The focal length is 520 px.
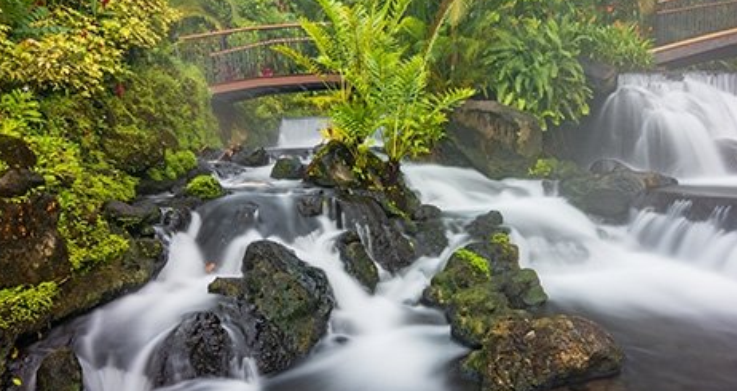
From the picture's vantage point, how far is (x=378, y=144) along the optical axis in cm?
1316

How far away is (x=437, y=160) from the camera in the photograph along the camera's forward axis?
37.1 ft

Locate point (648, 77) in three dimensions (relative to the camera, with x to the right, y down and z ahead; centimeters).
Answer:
(722, -304, 1266)

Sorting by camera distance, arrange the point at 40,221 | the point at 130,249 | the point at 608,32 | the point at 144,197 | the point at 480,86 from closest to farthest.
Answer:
1. the point at 40,221
2. the point at 130,249
3. the point at 144,197
4. the point at 480,86
5. the point at 608,32

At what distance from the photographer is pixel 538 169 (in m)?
10.8

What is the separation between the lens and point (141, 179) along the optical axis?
24.4 ft

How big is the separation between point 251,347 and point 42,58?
3.90 metres

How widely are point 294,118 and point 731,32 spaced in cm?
1333

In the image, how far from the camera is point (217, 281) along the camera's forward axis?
5.54 meters

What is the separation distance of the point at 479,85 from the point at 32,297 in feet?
29.5

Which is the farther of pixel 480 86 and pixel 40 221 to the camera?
pixel 480 86

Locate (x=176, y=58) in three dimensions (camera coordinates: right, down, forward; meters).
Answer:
(-3.63, -2.64, 10.39)

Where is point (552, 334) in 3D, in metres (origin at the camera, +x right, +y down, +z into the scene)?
(1.57, 1.17, 4.31)

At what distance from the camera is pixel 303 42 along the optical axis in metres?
14.3

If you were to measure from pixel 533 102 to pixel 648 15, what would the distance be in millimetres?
8253

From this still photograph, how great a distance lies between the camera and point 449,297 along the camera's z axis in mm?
5926

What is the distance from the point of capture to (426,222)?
7736 mm

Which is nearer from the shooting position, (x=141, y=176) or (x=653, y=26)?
(x=141, y=176)

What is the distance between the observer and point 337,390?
181 inches

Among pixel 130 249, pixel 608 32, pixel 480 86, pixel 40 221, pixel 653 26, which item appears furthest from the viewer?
pixel 653 26

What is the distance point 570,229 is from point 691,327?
308cm

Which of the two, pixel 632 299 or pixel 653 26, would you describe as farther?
pixel 653 26

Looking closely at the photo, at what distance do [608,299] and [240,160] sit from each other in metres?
7.07
